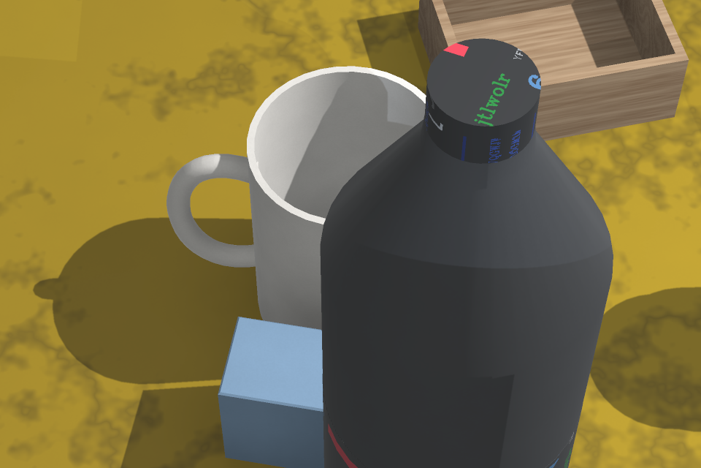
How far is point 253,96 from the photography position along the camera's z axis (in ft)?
2.79

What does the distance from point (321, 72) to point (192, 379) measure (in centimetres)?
15.0

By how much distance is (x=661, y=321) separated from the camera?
77.7 cm

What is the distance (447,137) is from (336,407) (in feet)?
0.44

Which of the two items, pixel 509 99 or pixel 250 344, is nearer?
pixel 509 99

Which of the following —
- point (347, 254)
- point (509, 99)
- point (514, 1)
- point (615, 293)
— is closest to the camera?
point (509, 99)

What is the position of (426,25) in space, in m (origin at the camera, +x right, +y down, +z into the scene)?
(0.038, -0.104, 0.855)

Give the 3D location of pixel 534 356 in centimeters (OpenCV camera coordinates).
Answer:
(5.3, 3.5, 49.3)

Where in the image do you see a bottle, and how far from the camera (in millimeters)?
[462, 284], 478 millimeters

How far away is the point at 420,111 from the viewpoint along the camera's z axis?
713mm

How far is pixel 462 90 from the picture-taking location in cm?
45.1

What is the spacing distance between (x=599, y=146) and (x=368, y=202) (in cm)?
36.0

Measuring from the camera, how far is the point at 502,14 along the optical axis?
0.88 metres

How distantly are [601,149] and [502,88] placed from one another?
1.279 feet

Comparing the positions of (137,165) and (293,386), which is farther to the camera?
(137,165)

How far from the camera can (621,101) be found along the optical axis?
0.82 m

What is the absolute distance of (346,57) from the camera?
86.5 cm

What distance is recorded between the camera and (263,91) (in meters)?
0.85
